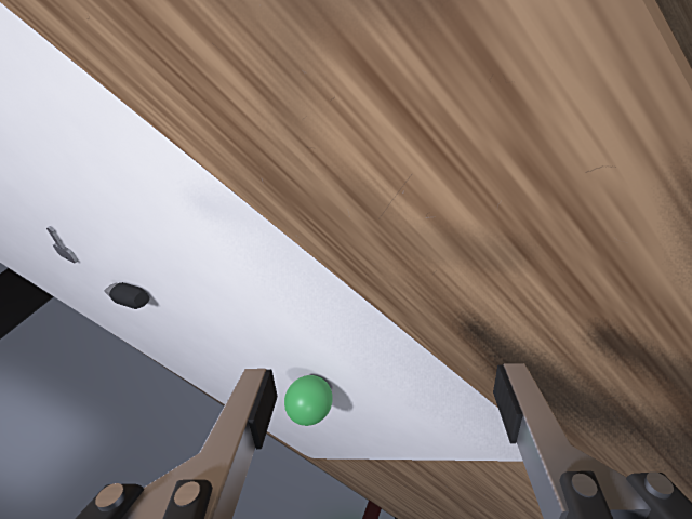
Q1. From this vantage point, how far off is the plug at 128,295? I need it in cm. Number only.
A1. 37.1

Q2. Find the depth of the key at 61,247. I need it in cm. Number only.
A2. 38.6

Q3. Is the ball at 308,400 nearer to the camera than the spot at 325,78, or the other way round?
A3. spot at 325,78

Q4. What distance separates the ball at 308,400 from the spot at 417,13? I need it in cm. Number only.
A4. 29.3

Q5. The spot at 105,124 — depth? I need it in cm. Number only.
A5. 22.5

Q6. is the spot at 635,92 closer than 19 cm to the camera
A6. Yes

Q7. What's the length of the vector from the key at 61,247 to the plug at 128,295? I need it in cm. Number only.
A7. 8.2

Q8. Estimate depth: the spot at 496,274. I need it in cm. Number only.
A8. 17.1

